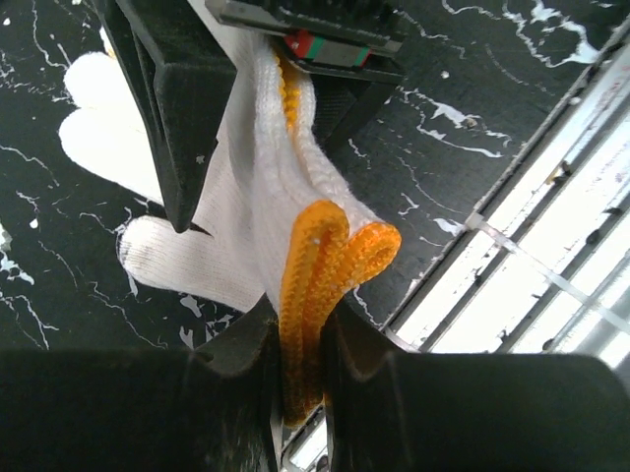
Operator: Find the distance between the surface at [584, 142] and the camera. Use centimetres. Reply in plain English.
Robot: I'd estimate 18.6 centimeters.
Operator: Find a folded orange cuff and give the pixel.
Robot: [330, 258]
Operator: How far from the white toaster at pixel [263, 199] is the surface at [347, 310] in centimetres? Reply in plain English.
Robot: I don't see the white toaster anywhere in the frame.
